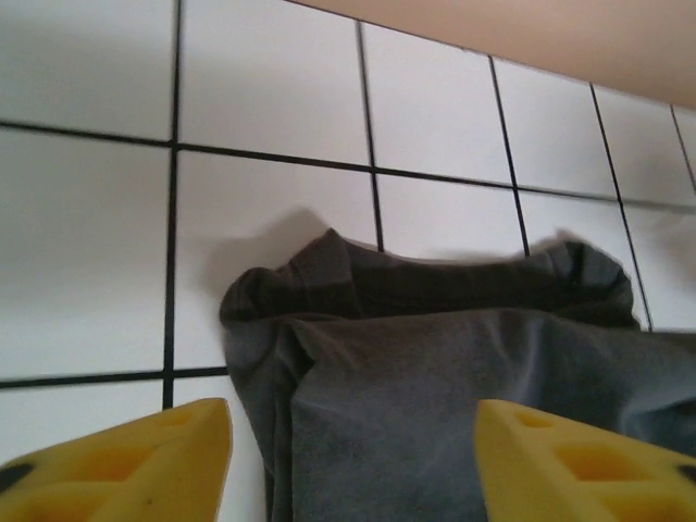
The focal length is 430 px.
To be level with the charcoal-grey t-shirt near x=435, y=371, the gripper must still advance 0.06 m.
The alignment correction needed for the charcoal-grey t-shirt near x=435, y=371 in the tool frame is 0.03 m right and 0.03 m down.
